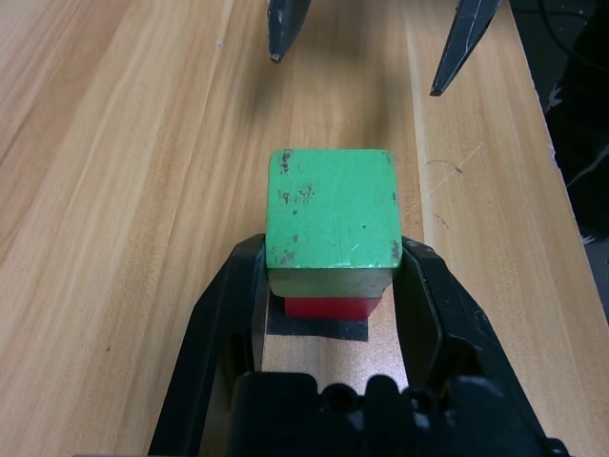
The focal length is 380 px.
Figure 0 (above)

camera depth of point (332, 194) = 11.3 cm
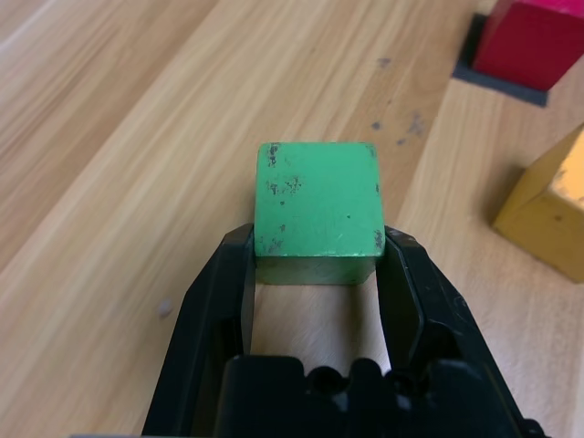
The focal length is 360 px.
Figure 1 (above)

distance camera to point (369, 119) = 17.5 cm
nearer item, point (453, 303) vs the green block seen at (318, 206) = Point (453, 303)
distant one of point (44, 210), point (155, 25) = Point (155, 25)
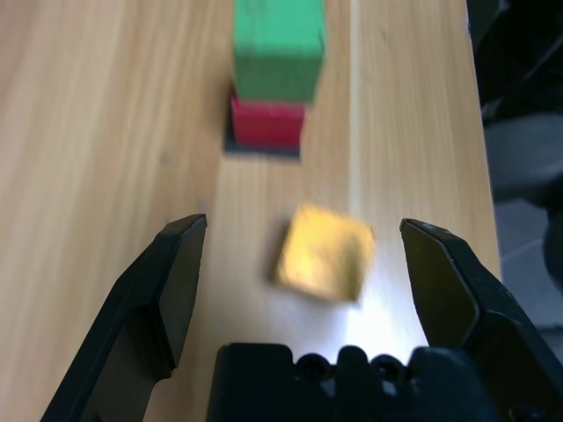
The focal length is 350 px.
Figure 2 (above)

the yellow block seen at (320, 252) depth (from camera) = 16.1 cm
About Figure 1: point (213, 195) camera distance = 15.9 cm
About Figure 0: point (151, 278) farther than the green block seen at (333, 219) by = 8.2 cm
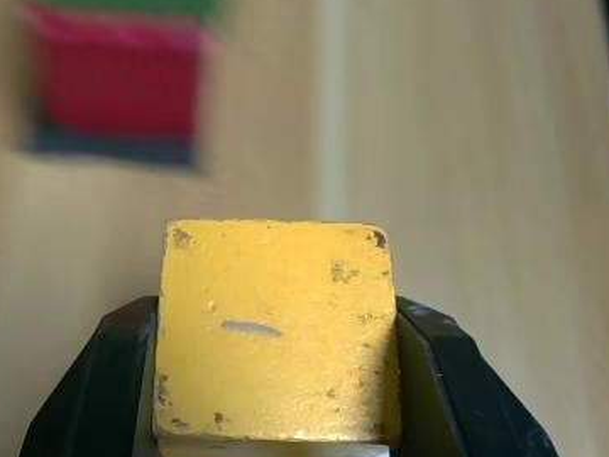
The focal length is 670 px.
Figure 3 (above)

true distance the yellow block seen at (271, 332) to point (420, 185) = 9.0 cm
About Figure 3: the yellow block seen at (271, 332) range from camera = 10.8 cm
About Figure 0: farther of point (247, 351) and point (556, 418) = Point (556, 418)
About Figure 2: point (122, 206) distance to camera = 20.1 cm
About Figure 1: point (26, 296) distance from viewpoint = 14.3 cm
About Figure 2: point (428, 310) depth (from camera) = 10.1 cm
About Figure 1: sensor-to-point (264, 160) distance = 11.0 cm
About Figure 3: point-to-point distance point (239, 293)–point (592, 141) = 13.7 cm
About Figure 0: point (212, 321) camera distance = 8.0 cm
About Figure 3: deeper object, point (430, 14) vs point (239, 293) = Point (430, 14)
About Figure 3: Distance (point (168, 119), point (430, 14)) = 9.2 cm
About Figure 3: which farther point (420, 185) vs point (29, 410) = Point (420, 185)
